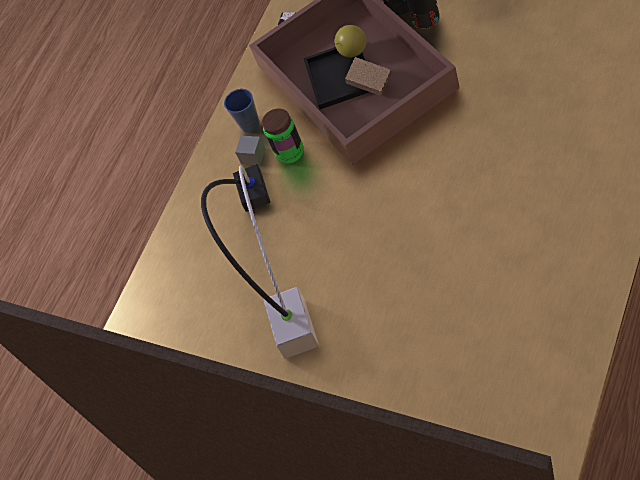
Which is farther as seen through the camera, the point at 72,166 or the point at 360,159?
the point at 72,166

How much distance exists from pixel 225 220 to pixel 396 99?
472mm

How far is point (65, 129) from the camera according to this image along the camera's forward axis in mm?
3450

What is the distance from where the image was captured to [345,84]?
245.4 centimetres

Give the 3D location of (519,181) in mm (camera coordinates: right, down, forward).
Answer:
(415, -122, 2216)

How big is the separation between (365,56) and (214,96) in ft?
3.238

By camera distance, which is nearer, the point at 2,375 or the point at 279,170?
the point at 279,170

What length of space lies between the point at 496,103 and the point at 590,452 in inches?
33.77

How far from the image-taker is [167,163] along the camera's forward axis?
327.5cm

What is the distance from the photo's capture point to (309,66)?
2.508 metres

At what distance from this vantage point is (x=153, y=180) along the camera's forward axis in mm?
3253

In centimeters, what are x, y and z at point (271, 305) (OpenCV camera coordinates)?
(-9.4, 12.7, 206.7)

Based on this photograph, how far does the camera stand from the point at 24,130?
3.492 metres

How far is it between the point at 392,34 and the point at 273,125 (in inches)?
16.46

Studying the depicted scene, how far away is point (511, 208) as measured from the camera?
2.188 m

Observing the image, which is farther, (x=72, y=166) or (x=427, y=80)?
(x=72, y=166)

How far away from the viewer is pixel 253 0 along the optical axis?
354.9 centimetres
